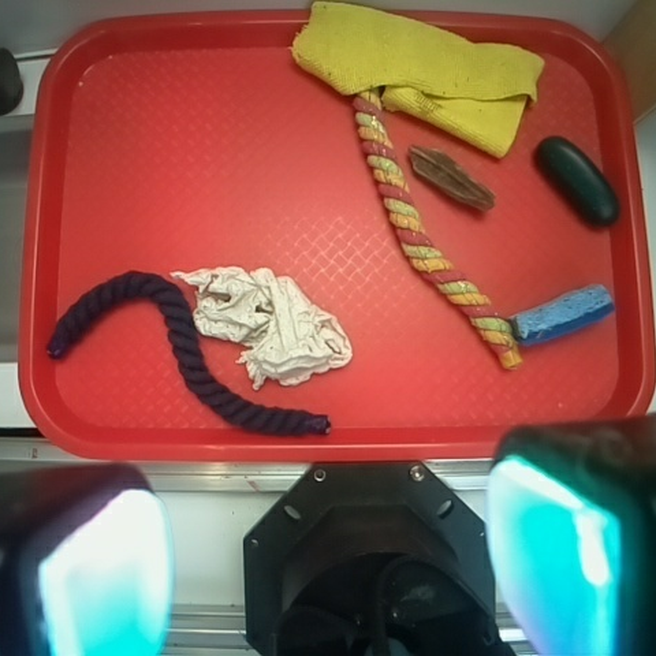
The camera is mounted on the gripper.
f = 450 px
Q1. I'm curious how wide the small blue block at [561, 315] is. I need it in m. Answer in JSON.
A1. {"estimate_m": 0.024}

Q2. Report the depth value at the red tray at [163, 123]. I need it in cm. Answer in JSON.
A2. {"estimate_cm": 29.4}

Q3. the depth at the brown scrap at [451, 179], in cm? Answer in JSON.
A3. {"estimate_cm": 28.5}

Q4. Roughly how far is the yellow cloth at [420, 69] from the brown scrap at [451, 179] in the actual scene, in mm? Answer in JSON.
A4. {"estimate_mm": 75}

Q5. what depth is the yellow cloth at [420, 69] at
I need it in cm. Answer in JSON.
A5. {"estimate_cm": 28.2}

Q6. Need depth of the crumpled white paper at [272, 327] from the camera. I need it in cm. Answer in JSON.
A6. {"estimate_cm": 26.8}

